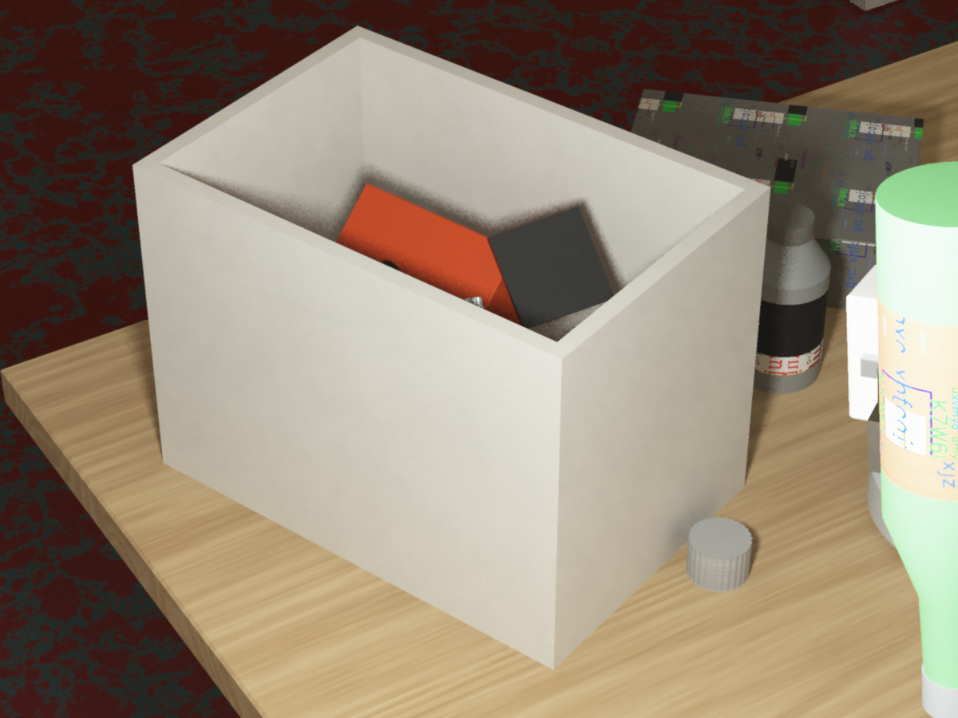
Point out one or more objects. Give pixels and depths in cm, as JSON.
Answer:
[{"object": "tile", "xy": [550, 268], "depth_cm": 136.6}, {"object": "cap", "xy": [718, 554], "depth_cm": 139.9}]

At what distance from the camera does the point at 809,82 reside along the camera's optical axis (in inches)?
138.87

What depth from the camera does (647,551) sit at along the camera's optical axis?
1.41m

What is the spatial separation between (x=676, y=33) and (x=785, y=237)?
2182mm

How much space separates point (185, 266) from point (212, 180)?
0.203 ft

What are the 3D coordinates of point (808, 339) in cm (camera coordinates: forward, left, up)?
(153.9, -21.0, 1.2)

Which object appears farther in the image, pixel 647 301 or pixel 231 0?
pixel 231 0

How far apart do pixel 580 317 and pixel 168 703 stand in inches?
46.24

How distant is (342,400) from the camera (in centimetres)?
135.8

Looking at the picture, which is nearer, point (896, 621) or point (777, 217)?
point (896, 621)

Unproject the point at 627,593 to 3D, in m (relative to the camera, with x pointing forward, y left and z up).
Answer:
(1.404, -0.086, -0.136)

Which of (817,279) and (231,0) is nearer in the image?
(817,279)

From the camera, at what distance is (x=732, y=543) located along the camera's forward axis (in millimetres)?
1406

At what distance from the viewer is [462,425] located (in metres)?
1.30

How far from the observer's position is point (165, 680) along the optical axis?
100.49 inches

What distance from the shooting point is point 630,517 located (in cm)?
136.7

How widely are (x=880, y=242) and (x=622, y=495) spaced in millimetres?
469

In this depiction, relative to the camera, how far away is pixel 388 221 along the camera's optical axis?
4.615ft
